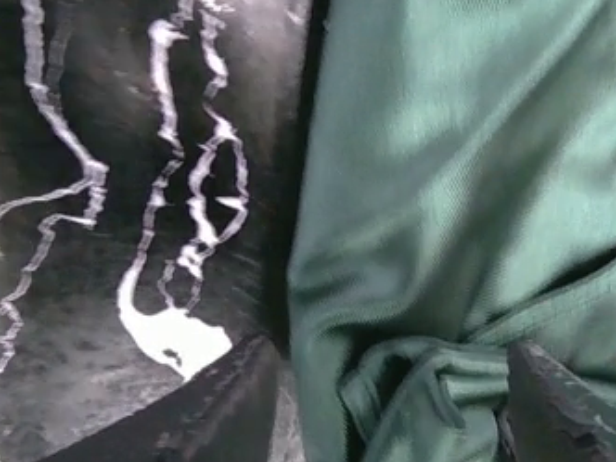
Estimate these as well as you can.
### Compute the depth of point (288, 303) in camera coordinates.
approximately 6.8 inches

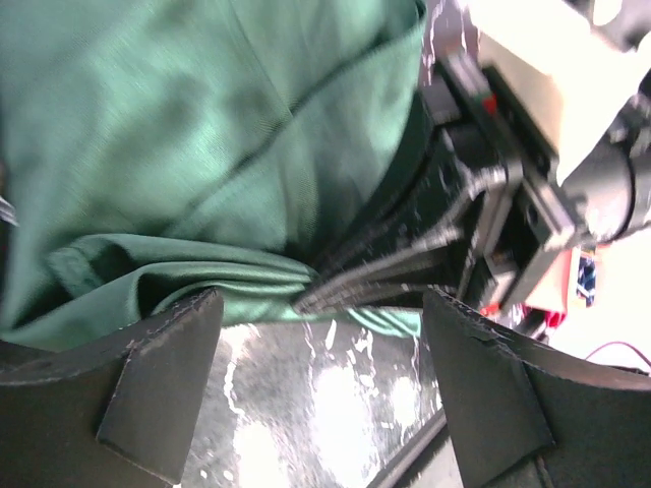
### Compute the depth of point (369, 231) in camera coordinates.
approximately 6.5 inches

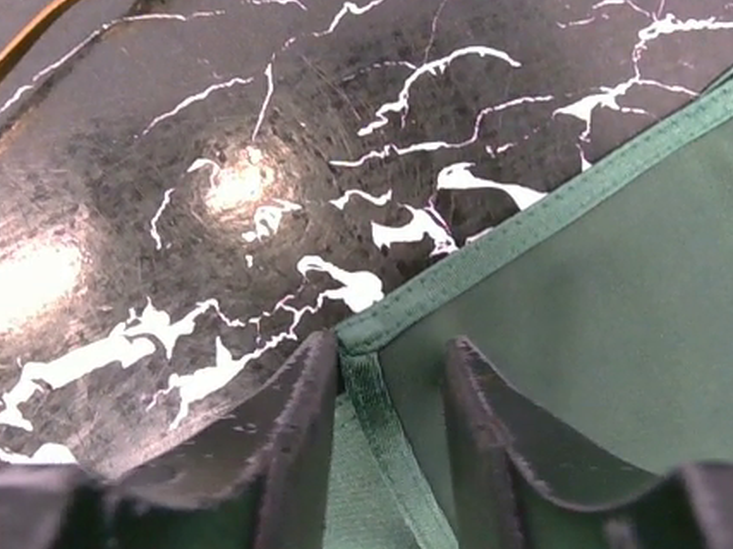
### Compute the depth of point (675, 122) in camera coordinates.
approximately 6.1 inches

